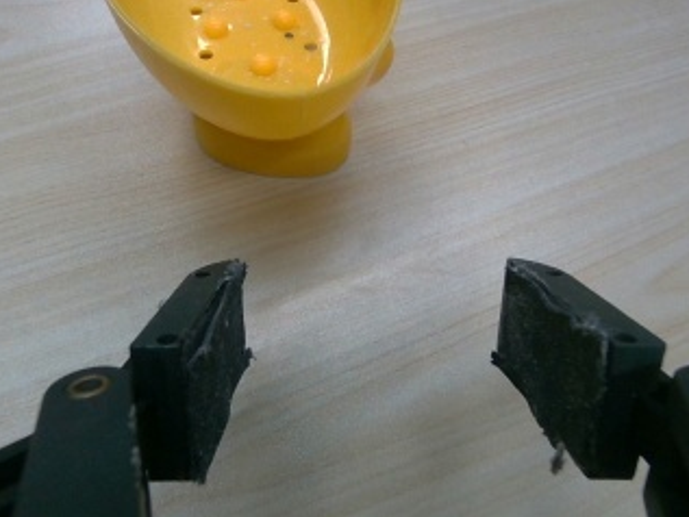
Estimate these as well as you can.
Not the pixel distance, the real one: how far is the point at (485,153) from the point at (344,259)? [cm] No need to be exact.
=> approx 8 cm
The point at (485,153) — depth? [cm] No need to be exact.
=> That's 19 cm.
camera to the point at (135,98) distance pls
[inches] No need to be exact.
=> The camera is 7 in from the point at (135,98).
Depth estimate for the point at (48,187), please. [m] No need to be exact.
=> I'd estimate 0.17 m.
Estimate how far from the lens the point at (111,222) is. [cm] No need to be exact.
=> Depth: 16 cm.
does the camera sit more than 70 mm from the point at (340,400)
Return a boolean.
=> True
